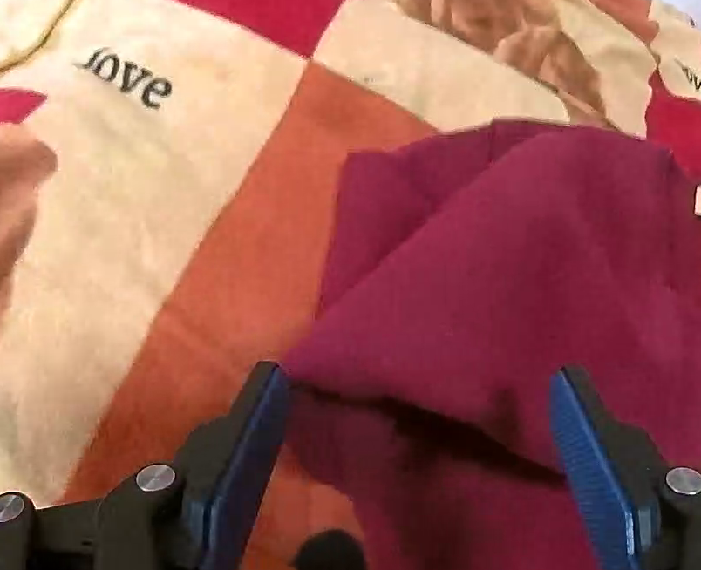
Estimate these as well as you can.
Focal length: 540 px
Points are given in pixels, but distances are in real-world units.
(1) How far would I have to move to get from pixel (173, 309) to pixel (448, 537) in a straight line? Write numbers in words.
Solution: Twelve centimetres.
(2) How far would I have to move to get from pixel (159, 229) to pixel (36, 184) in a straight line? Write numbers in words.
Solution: Five centimetres.
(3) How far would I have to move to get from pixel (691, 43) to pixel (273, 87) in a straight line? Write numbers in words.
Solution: Forty-eight centimetres.
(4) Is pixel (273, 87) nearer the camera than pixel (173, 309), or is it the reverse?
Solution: Pixel (173, 309).
